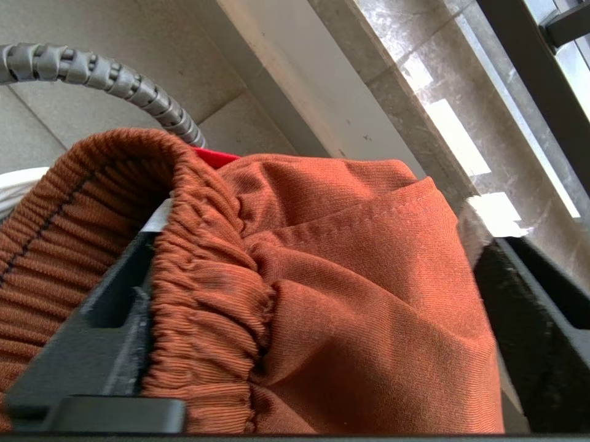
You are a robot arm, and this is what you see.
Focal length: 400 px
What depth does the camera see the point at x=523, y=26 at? 0.309 meters.
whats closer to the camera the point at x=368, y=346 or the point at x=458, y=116 The point at x=368, y=346.
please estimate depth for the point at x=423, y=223 0.143 meters.
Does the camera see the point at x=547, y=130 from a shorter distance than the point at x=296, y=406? No.
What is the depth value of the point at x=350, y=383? 0.103 meters.
